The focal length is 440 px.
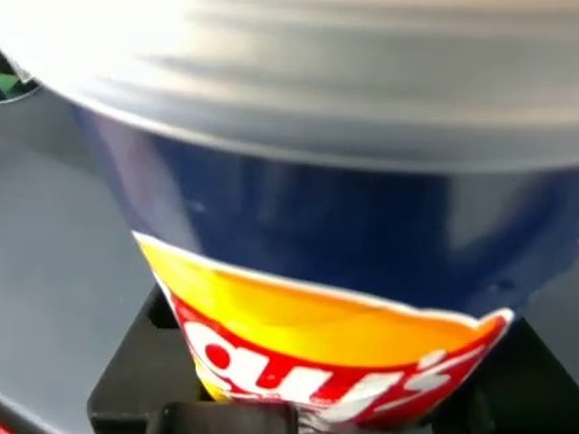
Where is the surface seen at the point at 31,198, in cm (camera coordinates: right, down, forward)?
(-17.3, -1.2, 29.1)

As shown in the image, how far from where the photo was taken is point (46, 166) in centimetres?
30.8

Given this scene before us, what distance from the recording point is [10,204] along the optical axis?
28.9cm

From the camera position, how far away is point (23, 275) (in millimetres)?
258

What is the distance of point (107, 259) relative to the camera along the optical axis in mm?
266

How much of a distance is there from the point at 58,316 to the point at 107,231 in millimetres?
60

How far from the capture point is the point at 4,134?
1.067ft

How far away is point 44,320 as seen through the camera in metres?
0.242

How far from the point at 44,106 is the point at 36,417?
238mm

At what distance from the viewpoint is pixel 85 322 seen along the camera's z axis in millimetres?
242

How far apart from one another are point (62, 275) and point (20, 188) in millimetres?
82

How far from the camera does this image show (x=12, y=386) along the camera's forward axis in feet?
0.722

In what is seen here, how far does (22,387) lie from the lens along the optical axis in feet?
0.721

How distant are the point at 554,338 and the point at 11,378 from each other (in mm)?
288

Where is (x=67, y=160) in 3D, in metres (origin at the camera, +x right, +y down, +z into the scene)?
(-0.159, -0.041, 0.311)

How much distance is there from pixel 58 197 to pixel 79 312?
0.090m

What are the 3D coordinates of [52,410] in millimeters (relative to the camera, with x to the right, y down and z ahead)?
(-116, 95, 213)

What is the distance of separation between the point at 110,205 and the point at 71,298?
67 millimetres
